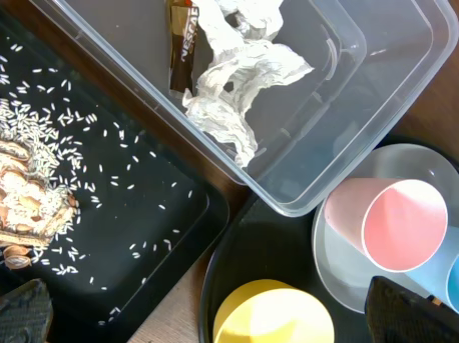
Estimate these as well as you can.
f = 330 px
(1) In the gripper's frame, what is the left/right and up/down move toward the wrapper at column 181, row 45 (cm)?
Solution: 2.3 cm to the left; 5.6 cm up
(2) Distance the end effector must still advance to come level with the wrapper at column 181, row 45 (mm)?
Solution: 201 mm
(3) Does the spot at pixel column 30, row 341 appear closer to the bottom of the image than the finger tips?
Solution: yes
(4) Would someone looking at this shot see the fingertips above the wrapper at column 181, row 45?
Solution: no
